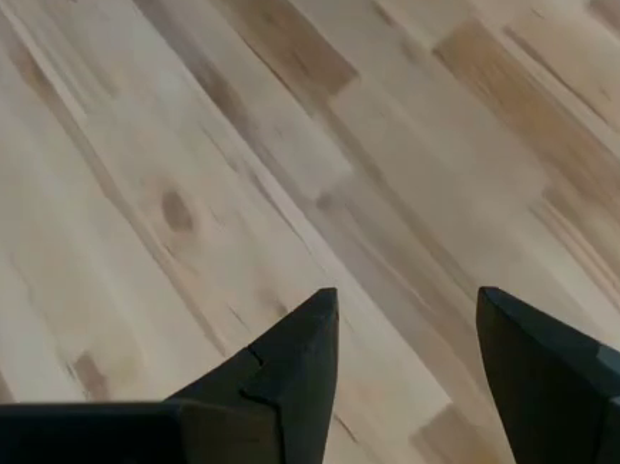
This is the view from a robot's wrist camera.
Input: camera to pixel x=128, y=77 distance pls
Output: I'd estimate 0.36 m.
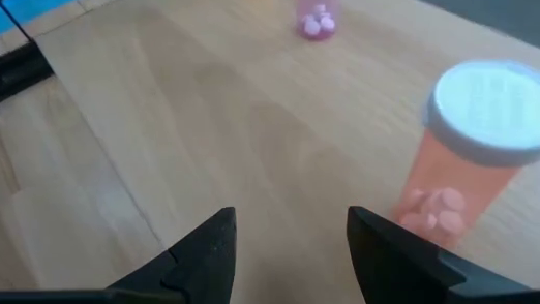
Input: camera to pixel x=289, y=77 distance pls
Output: I'd estimate 0.17 m.
